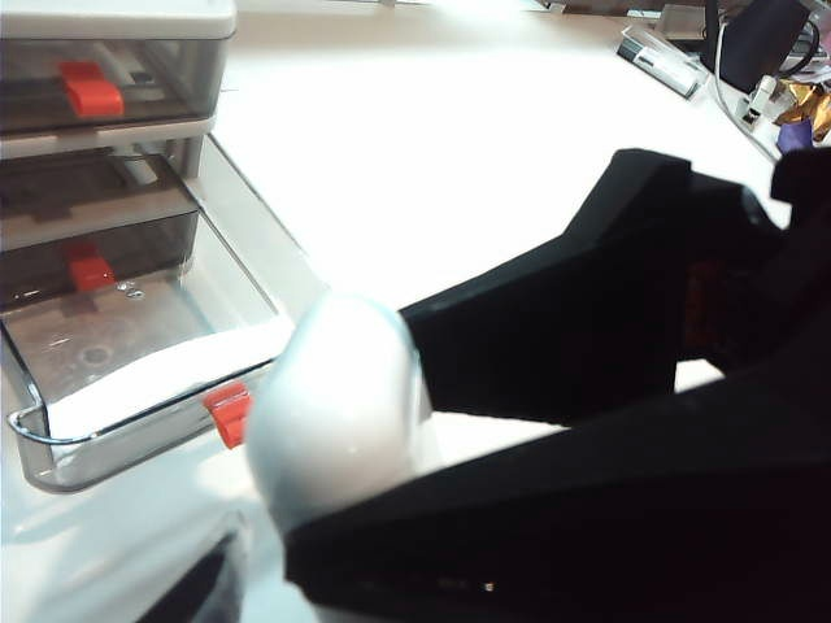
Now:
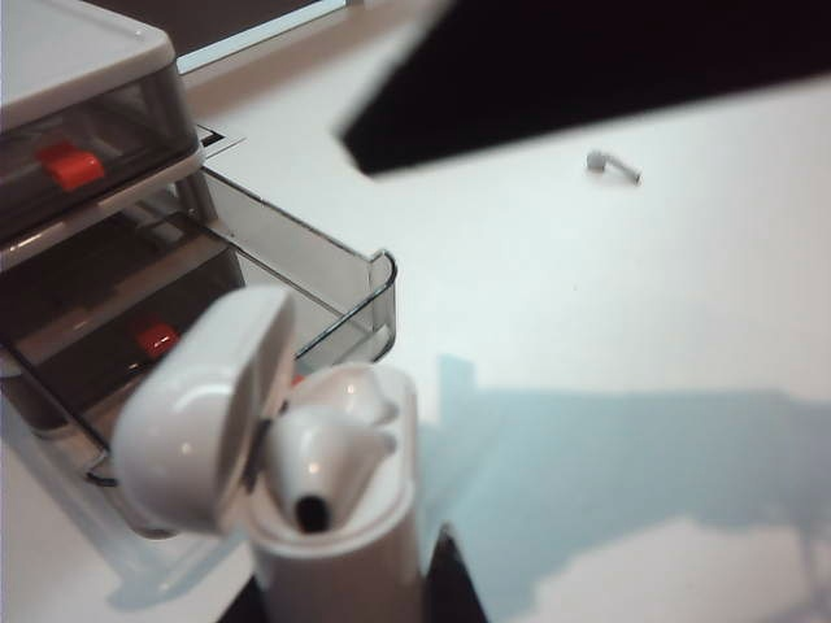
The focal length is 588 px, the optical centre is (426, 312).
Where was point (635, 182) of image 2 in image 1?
hidden
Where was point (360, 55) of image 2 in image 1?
[371, 54]
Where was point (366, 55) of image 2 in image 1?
[377, 57]
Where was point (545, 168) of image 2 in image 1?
[498, 243]
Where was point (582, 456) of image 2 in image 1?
hidden
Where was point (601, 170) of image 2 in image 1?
hidden
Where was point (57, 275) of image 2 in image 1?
[14, 172]
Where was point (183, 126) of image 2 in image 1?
[208, 90]
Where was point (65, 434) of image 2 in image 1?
out of view
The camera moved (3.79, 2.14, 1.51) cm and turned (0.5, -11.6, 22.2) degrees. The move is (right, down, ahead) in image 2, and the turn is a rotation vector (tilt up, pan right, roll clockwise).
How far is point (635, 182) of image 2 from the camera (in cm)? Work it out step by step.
Same point in image 1: hidden, so can't triangulate
Depth ≈ 44.5 cm
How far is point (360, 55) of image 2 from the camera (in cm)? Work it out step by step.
Same point in image 1: (371, 54)
Lens distortion: small
With the camera's turn undone = (371, 54) rotated by (-0.5, 11.6, -22.2) degrees = (396, 80)
Shift in x = 396 − 360 = 36 px
Pixels from centre = 396 − 426 = -30 px
Depth = (focal length × move right − pixels from centre × move ahead) / shift = (588 × 3.79 − (-30) × 1.51) / 36 = (2228.52 − (-45.3)) / 36 = 2273.82 / 36 = 63.2 cm
